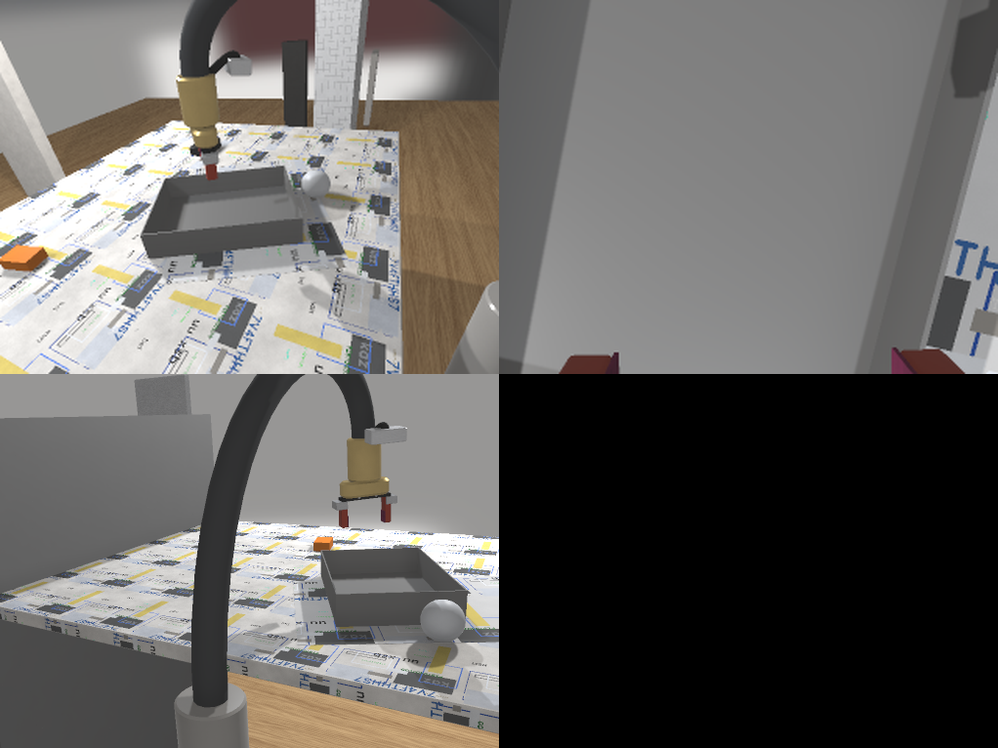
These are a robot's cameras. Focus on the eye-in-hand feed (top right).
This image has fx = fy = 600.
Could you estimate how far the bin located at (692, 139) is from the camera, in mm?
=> roughly 297 millimetres
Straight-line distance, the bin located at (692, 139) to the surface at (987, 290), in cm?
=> roughly 16.7 centimetres
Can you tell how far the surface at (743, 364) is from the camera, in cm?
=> roughly 31.4 centimetres
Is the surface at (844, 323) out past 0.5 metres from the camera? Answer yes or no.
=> no
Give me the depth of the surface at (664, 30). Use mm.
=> roughly 289 millimetres
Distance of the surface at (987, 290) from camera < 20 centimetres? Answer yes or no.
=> no
